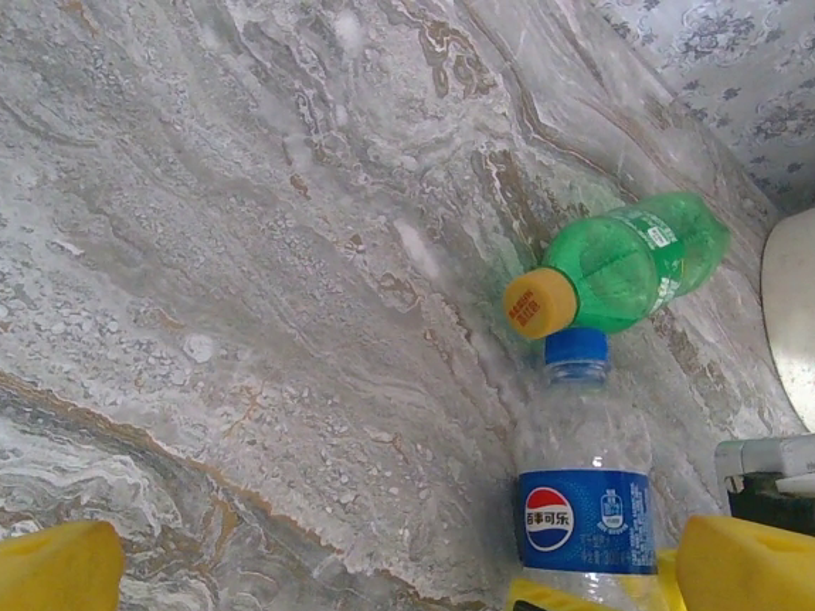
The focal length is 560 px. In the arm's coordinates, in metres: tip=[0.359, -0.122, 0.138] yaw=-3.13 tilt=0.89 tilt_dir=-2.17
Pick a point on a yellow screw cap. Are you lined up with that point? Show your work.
Yellow screw cap: pixel (540, 298)
Going straight down, the gripper lands at: (193, 516)
Offset right in the picture ≈ 0.132 m
Offset up in the picture ≈ 0.089 m
Picture right, in the arm's axes = (cos(yaw), sin(yaw)) = (cos(-3.13), sin(-3.13)) = (-1.000, -0.012)
Picture up, in the arm's axes = (-sin(yaw), cos(yaw)) = (0.012, -1.000)
Move = offset right · picture right + offset up · picture up = 0.132 · (-1.000, -0.012) + 0.089 · (0.012, -1.000) = (-0.131, -0.091) m
Target = tip + move = (0.359, -0.122) + (-0.131, -0.091) = (0.228, -0.213) m
Length of the move = √((-0.131)² + (-0.091)²) = 0.160 m
Lined up (within 0.02 m)? 0.160 ≥ 0.02, so no
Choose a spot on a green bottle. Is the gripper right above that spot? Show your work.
Green bottle: pixel (615, 265)
Going straight down, the gripper lands at: (193, 516)
Offset right in the picture ≈ 0.171 m
Offset up in the picture ≈ 0.109 m
Picture right, in the arm's axes = (cos(yaw), sin(yaw)) = (cos(-3.13), sin(-3.13)) = (-1.000, -0.012)
Picture up, in the arm's axes = (-sin(yaw), cos(yaw)) = (0.012, -1.000)
Move = offset right · picture right + offset up · picture up = 0.171 · (-1.000, -0.012) + 0.109 · (0.012, -1.000) = (-0.170, -0.111) m
Target = tip + move = (0.359, -0.122) + (-0.170, -0.111) = (0.189, -0.233) m
Length of the move = √((-0.170)² + (-0.111)²) = 0.203 m
Lined up (within 0.02 m)? 0.203 ≥ 0.02, so no
